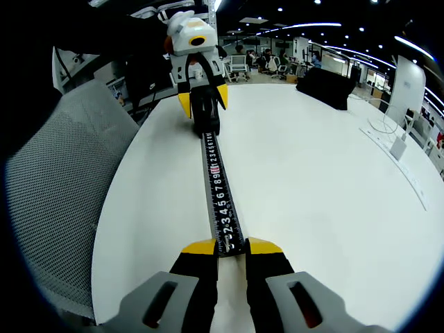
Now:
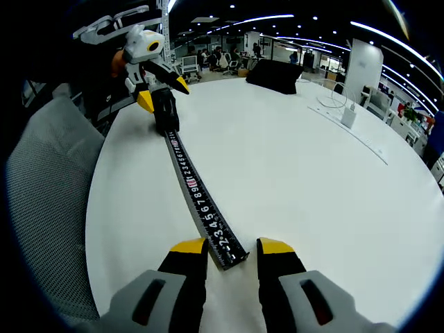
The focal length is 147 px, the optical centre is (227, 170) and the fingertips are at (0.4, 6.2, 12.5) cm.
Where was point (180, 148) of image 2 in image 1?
[214, 152]
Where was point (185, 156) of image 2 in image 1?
[218, 160]
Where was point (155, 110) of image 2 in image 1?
[194, 109]
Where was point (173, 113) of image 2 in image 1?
[213, 114]
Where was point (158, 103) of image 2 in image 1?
[198, 102]
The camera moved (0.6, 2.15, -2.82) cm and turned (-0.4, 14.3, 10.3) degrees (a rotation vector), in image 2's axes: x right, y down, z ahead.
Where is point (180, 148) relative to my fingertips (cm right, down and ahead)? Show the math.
In image 1: (214, 152)
Lens distortion: too large to triangulate
Estimated depth: about 22.1 cm
Right of the camera: about -7.4 cm
Down from the camera: about -3.4 cm
From the fingertips = (right, down, depth) - fingertips = (-7.4, -3.4, 22.1) - (0.4, 6.2, 12.5) = (-7.8, -9.6, 9.6) cm
Is that point where the fingertips would close? no
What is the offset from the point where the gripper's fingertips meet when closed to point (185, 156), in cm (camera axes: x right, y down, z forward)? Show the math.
In image 1: (218, 160)
Lens distortion: small
Corrected for the turn = (218, 160) rotated by (0.4, -14.3, -10.3) degrees = (178, 164)
Disparity in y = 164 - 156 = 8 px, too small to triangulate
Estimated depth: about 20.7 cm
Right of the camera: about -6.1 cm
Down from the camera: about -2.0 cm
From the fingertips = (right, down, depth) - fingertips = (-6.1, -2.0, 20.7) - (0.4, 6.2, 12.5) = (-6.5, -8.2, 8.2) cm
Is that point where the fingertips would close? no
